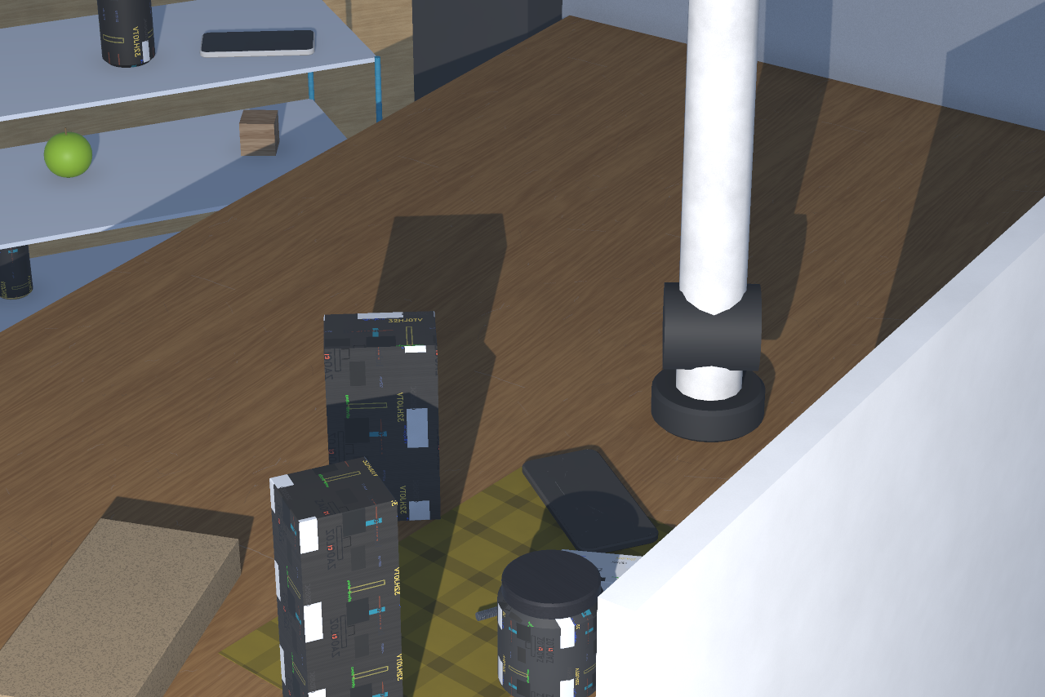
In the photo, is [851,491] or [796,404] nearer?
[851,491]

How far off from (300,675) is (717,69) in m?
0.675

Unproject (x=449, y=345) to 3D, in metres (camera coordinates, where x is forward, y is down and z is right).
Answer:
(2.426, -0.003, -0.075)

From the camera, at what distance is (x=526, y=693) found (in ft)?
6.221

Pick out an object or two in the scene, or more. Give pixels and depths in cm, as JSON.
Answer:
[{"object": "box", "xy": [386, 402], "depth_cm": 207.9}]

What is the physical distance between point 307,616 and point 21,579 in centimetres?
39.1

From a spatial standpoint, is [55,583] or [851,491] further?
[55,583]

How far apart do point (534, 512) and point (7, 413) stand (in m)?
0.541

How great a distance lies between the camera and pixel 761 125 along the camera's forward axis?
2910 mm

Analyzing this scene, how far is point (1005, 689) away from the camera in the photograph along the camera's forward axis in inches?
62.74

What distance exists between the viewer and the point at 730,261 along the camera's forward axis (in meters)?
2.198

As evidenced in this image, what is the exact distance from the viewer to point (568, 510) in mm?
2141

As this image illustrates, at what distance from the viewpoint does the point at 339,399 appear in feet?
6.804

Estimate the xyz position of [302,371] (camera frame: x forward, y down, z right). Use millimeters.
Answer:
(2379, 23, -221)

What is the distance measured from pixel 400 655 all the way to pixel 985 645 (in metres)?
0.502

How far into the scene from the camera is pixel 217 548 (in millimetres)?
2034

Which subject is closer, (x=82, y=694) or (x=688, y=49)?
(x=82, y=694)

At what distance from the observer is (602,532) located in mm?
2110
